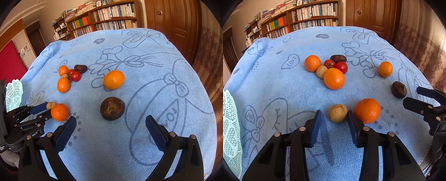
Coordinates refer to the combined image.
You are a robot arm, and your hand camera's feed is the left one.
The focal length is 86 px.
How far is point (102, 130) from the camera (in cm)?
12.9
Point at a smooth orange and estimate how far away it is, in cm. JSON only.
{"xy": [114, 79], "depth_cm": 16.0}
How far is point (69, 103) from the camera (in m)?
0.18
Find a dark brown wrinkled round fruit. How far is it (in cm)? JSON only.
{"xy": [112, 108], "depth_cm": 12.9}
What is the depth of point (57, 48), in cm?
44.5
